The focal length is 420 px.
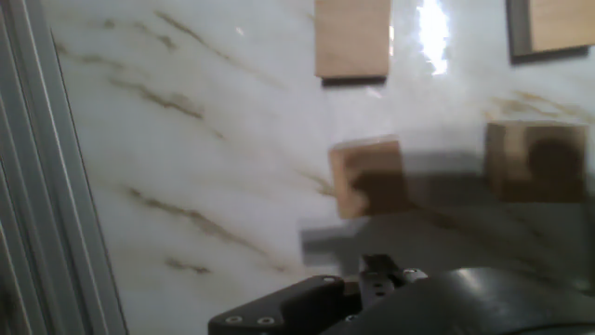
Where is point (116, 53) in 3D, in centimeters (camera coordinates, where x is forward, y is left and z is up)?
(36.2, 16.0, 9.9)

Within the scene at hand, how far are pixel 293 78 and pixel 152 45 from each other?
12.5 cm

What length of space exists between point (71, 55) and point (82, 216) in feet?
0.48

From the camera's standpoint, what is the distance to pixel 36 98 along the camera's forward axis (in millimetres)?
385

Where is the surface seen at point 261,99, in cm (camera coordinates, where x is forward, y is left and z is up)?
(34.3, 3.4, 5.7)

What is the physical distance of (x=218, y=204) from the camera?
36.5 cm

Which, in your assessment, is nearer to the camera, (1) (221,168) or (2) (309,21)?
(2) (309,21)

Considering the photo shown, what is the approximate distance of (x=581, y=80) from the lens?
0.29 m

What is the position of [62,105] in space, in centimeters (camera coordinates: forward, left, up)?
(38.1, 21.7, 5.7)

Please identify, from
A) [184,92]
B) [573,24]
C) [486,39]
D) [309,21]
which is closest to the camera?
[573,24]

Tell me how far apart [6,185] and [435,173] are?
0.39 metres

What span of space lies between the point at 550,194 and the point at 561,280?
0.10 m

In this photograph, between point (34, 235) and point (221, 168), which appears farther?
point (34, 235)

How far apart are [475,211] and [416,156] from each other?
6.1 centimetres

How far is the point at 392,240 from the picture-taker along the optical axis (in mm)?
339

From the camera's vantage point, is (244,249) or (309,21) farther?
(244,249)

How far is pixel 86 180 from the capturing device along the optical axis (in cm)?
39.0

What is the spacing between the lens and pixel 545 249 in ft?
1.04

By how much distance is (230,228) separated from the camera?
0.37 metres

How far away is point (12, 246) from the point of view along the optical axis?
0.41 m

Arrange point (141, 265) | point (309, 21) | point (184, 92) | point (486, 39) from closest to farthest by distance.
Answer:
point (486, 39)
point (309, 21)
point (184, 92)
point (141, 265)

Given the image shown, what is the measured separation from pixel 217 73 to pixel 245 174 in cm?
8.6

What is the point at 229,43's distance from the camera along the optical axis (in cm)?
34.0
